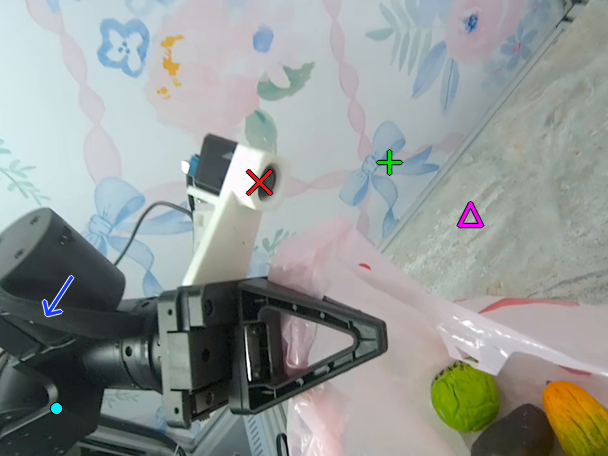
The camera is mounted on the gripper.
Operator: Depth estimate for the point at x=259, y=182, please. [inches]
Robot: 9.8 inches or so.
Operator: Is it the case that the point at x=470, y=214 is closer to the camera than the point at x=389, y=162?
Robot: Yes
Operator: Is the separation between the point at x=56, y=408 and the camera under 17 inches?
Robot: Yes
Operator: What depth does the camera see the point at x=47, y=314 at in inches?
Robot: Its depth is about 9.2 inches.
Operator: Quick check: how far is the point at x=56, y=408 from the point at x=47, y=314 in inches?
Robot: Around 3.3 inches.
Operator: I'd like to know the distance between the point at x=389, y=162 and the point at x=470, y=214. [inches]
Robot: Looks like 6.7 inches.
